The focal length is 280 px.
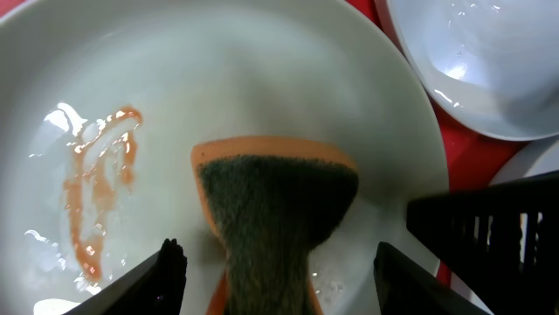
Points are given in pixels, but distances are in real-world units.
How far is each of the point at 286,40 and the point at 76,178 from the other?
9.3 centimetres

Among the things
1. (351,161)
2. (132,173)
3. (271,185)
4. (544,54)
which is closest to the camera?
(271,185)

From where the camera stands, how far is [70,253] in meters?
0.104

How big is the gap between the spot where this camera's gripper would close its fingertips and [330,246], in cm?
4.7

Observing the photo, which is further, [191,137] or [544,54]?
[544,54]

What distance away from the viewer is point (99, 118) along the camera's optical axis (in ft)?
0.333

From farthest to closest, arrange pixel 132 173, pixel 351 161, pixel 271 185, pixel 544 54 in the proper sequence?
pixel 544 54 → pixel 351 161 → pixel 132 173 → pixel 271 185

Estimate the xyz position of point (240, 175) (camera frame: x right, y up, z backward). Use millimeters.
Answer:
(-12, -5, -86)

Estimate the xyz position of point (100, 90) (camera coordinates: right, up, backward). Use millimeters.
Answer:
(-64, 24, -100)

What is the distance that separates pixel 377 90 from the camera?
0.116m

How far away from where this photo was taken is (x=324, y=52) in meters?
0.112

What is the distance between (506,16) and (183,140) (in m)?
0.169

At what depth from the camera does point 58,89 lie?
97 millimetres

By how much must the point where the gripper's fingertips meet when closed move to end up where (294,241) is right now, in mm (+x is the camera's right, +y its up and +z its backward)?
(6, 7, 6)

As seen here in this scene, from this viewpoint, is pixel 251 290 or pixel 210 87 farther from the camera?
pixel 210 87

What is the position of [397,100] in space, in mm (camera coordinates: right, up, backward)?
(48, 24, -116)

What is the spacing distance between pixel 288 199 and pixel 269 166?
1.2cm

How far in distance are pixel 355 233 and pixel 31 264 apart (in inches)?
5.16

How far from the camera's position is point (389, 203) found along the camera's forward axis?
13.3 cm

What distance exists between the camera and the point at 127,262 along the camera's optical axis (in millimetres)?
110

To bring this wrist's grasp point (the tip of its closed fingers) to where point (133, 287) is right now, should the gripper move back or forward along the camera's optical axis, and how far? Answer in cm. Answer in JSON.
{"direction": "back", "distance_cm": 3.0}

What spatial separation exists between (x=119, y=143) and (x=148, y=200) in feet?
0.079

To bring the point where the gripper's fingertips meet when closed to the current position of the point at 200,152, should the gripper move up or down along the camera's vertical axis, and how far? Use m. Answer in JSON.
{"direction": "up", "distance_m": 0.036}

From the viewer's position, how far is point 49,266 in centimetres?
10.3

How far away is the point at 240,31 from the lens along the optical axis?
109 millimetres

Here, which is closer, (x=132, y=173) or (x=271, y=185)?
(x=271, y=185)

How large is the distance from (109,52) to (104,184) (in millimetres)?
47
